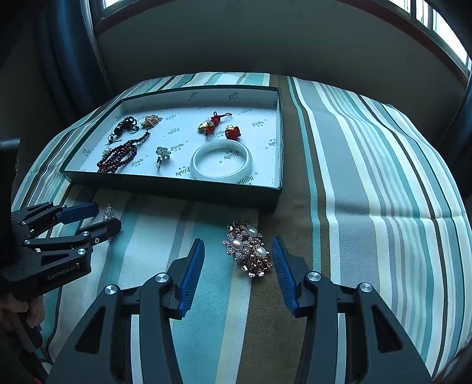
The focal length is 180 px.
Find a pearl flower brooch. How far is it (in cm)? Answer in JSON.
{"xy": [249, 248], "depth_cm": 13.6}
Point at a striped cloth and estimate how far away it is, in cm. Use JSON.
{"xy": [368, 177], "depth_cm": 18.7}
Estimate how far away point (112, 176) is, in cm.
16.3
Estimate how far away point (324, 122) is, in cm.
25.3
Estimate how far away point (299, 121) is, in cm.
25.2
